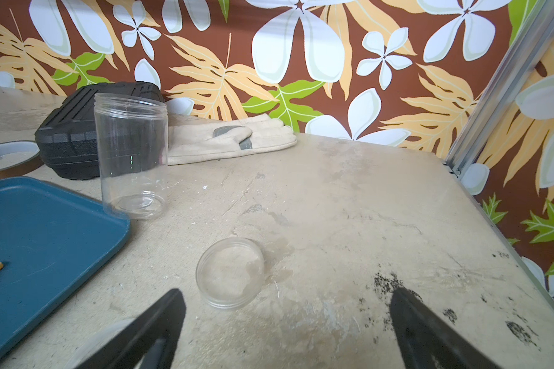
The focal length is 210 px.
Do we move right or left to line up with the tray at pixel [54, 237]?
left

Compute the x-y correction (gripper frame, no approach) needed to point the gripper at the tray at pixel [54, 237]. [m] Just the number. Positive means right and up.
[-0.252, -0.064]

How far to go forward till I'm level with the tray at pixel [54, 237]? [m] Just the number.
0.113

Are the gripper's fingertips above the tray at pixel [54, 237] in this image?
no

